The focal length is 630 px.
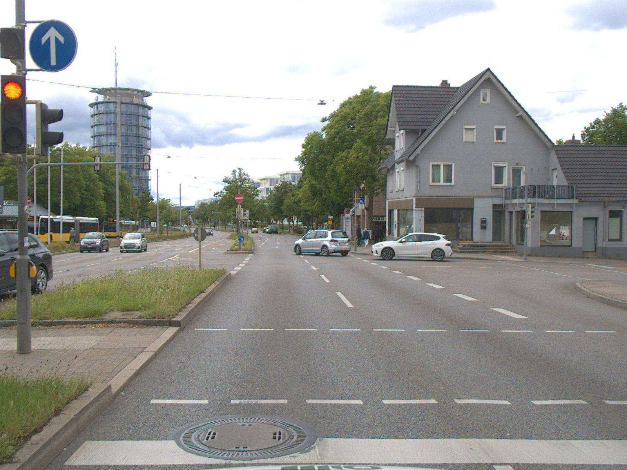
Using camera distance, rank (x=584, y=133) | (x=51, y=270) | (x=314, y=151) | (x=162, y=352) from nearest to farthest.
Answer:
(x=162, y=352) < (x=51, y=270) < (x=584, y=133) < (x=314, y=151)

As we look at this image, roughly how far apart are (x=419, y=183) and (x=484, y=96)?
28.0 ft

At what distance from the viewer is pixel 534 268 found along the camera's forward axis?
3090cm

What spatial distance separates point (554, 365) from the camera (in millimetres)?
7539

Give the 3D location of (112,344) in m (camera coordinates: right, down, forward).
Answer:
(-2.61, 1.35, 8.17)

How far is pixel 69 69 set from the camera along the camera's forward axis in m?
7.62

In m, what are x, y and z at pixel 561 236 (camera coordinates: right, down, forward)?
(15.74, 0.07, 40.61)

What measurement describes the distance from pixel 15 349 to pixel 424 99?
44063 mm

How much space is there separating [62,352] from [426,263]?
2467cm

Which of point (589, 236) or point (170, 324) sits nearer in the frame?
point (170, 324)

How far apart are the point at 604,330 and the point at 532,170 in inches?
1427

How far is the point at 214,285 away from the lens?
15408 millimetres

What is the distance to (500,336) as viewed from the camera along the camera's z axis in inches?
376

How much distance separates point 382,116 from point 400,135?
1152 cm

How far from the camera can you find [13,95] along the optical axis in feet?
23.7

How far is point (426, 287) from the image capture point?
18.0m

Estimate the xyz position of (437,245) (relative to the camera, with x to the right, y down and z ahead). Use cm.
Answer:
(666, 52, 3406)

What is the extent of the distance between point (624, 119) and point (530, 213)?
745 inches

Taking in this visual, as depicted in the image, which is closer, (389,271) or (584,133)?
(389,271)

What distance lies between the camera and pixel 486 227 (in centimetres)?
4426

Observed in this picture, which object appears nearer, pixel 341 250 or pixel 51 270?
pixel 51 270

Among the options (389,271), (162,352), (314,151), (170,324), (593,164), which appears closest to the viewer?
(162,352)

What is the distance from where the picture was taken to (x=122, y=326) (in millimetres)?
9568
